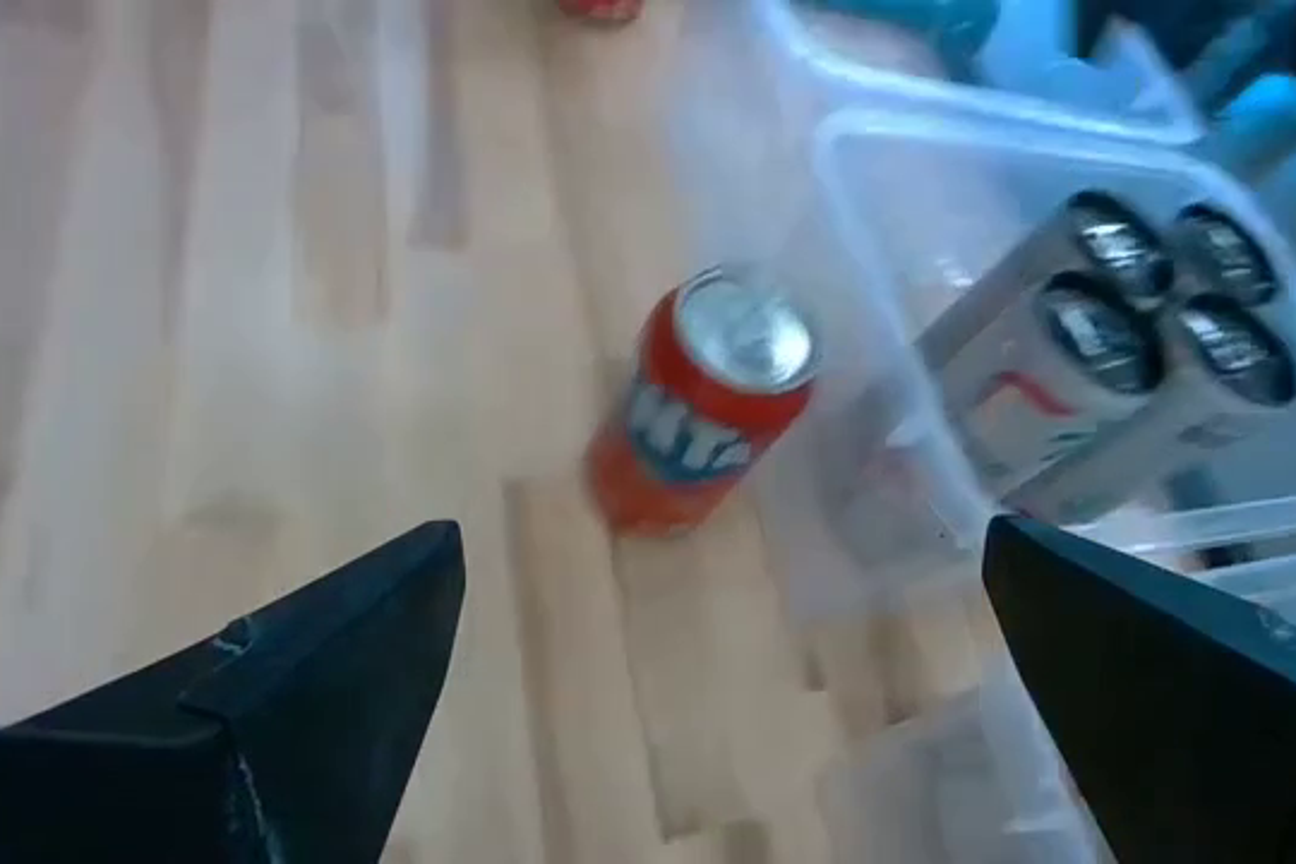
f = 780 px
the red can at (718,392) breadth ... 53 mm
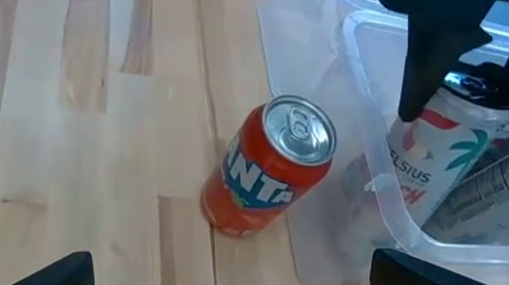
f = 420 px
the red soda can at (275,164) breadth ... 61 mm
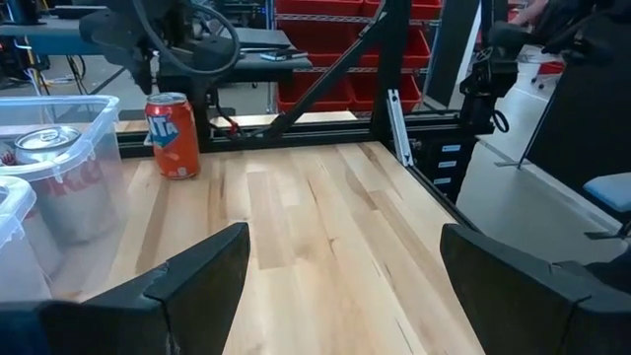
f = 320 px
the red-orange Fanta can at (168,109) breadth ... 65 mm
